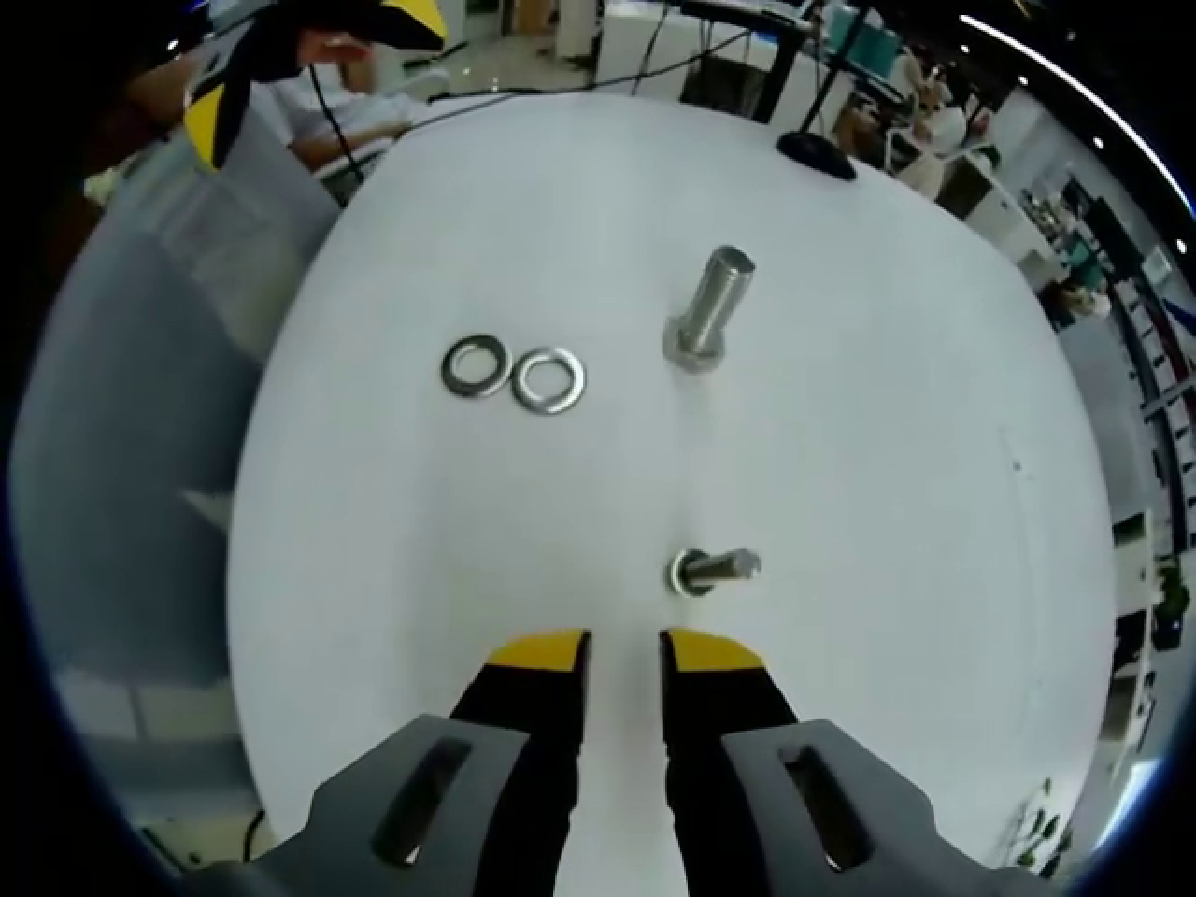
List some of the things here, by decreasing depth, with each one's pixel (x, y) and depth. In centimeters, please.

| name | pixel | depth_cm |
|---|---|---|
| metal washer | [494, 346] | 18.4 |
| silver metal bolt | [694, 341] | 18.1 |
| metal washer | [526, 397] | 17.6 |
| metal washer | [675, 578] | 15.5 |
| silver metal bolt | [694, 572] | 13.9 |

